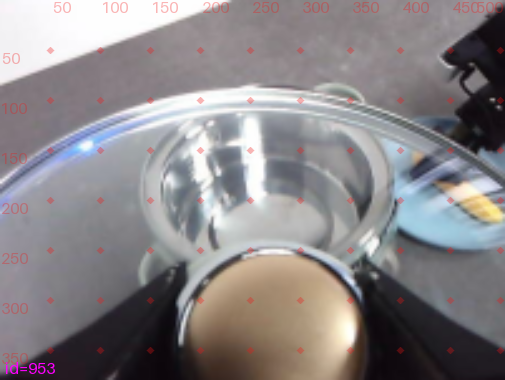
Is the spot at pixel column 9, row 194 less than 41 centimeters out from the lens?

Yep

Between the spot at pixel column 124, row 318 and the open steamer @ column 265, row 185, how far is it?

About 10.7 centimeters

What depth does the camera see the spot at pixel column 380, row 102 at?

About 71.9 centimeters

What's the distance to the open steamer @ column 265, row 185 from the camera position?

About 19.9 centimeters

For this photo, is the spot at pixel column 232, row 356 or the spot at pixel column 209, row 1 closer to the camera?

The spot at pixel column 232, row 356

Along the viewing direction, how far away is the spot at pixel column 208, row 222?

About 19.3 centimeters

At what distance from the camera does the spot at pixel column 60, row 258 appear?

About 54.9 centimeters

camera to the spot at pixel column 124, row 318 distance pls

About 10.0 centimeters

